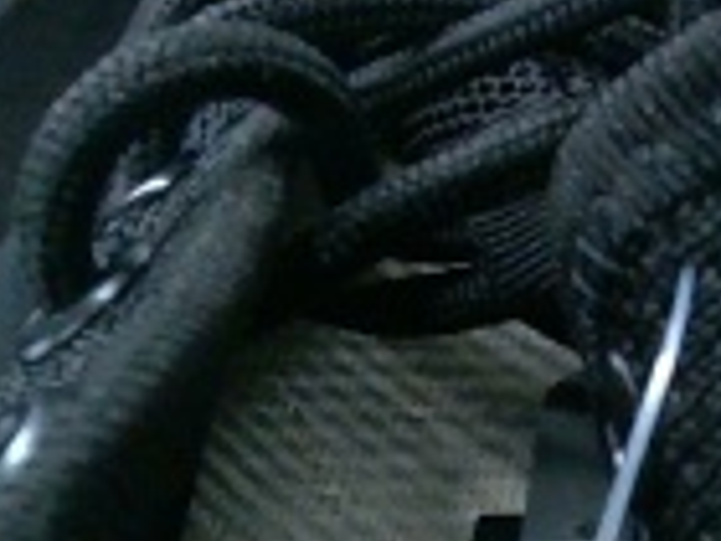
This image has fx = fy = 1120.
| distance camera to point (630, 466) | 2.8 inches |
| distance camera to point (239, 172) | 3.7 inches |
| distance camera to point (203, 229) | 3.5 inches |
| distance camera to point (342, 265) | 4.0 inches |
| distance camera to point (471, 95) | 4.1 inches |
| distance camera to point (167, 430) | 3.1 inches |
